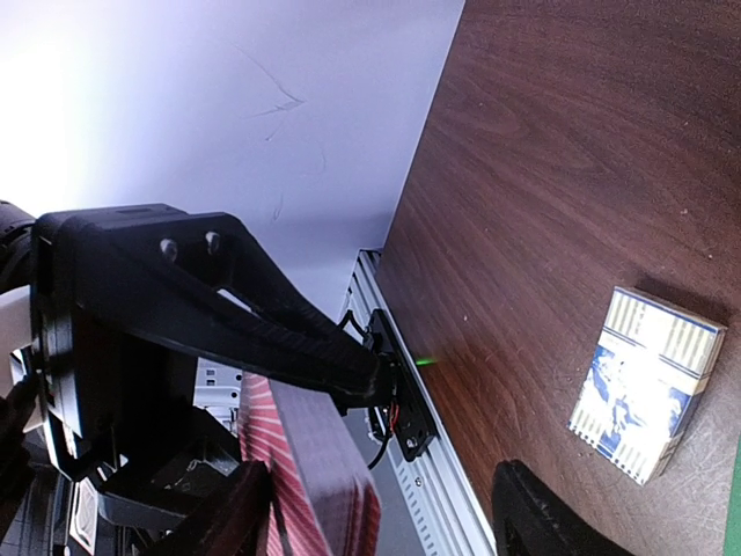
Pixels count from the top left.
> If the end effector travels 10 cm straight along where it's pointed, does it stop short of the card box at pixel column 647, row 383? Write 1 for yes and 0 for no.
0
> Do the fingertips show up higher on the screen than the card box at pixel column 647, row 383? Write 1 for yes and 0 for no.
0
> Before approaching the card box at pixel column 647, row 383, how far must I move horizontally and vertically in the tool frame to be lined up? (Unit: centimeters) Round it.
right by 14, down by 3
